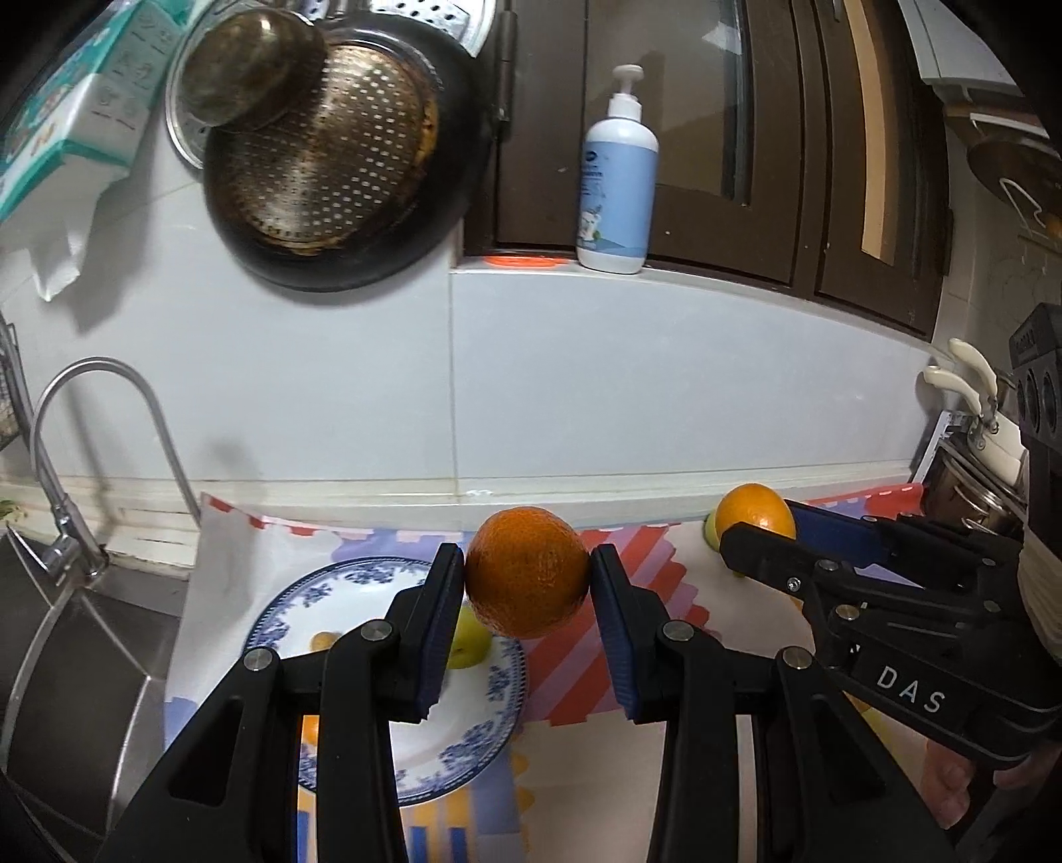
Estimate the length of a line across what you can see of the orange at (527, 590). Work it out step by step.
Physical size ≈ 3.9 cm
Edges: (527, 506), (527, 637)
Apparent size = 637 - 506 = 131 px
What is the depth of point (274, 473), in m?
0.347
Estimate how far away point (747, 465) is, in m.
0.408
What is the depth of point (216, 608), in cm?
24.9
